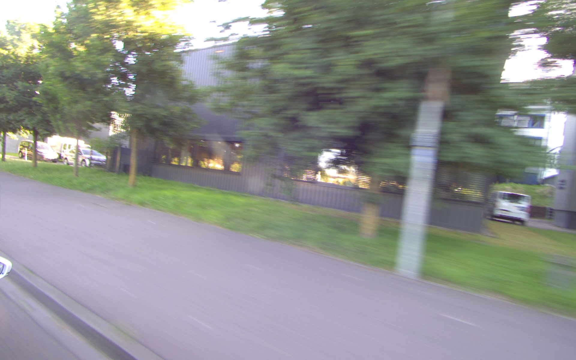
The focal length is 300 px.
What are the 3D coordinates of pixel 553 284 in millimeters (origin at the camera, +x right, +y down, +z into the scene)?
(4016, 1408, 4499)

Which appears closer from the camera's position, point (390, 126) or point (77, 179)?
point (390, 126)

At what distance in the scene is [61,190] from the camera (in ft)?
36.8

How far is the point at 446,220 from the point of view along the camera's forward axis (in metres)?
10.7

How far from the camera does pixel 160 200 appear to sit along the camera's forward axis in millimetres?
9719

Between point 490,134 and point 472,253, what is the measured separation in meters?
2.45

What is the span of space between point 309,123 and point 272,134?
1.54 metres

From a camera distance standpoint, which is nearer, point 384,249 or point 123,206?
point 384,249

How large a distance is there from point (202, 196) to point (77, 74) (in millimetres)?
5487

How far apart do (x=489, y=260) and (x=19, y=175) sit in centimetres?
1931

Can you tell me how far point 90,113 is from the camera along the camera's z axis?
35.5 ft

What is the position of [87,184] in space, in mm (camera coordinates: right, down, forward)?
(-8449, -164, 12397)

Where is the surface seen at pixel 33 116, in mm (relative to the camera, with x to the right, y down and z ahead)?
(-12793, -3437, 14777)

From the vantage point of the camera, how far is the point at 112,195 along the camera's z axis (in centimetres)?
1028

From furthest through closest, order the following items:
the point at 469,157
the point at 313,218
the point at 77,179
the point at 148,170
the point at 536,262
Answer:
the point at 148,170, the point at 77,179, the point at 313,218, the point at 536,262, the point at 469,157

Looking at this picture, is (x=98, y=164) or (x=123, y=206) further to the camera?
(x=98, y=164)

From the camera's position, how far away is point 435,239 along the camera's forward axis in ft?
25.4

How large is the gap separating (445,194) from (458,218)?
2.31 m

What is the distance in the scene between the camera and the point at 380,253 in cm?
610

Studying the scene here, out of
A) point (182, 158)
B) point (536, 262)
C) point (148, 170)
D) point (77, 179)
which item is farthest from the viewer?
point (148, 170)

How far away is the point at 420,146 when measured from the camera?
4.79m

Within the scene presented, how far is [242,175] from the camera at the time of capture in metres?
15.6

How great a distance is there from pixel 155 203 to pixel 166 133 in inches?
171
